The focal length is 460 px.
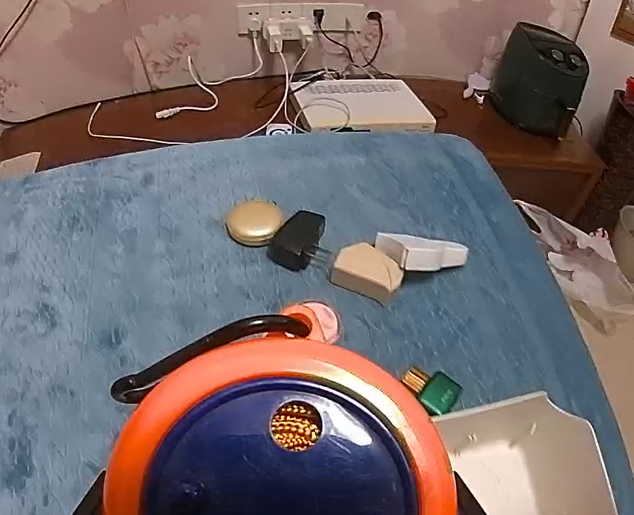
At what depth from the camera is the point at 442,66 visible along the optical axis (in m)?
1.312

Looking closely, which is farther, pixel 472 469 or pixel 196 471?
pixel 472 469

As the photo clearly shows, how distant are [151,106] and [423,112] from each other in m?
0.694

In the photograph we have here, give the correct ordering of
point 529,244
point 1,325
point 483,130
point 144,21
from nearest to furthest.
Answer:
point 1,325
point 529,244
point 144,21
point 483,130

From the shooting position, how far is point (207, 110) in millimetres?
1103

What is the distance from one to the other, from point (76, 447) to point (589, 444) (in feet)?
1.219

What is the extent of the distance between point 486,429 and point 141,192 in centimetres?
40.4

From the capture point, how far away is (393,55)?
4.129 feet

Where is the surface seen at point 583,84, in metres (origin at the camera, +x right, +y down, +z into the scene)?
(0.748, -0.531, 1.074)

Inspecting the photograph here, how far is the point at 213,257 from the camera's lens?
41.6cm

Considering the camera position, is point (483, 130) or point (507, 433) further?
point (483, 130)

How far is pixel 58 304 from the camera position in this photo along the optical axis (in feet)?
1.215

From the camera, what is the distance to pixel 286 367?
0.086 meters

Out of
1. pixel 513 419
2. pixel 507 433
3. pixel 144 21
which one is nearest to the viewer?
pixel 513 419

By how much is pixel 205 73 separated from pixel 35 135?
19.42 inches

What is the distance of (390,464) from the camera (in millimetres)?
78

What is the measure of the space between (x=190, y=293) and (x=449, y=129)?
961mm

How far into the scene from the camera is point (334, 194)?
0.483m

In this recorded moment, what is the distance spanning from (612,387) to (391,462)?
1.382 m

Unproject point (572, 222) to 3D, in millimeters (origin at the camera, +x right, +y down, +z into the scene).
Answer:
(856, -158, 1368)

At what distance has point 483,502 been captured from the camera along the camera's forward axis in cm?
28.9

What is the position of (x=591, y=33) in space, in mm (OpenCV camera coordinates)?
(870, -767, 1142)

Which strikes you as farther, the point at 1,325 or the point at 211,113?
the point at 211,113
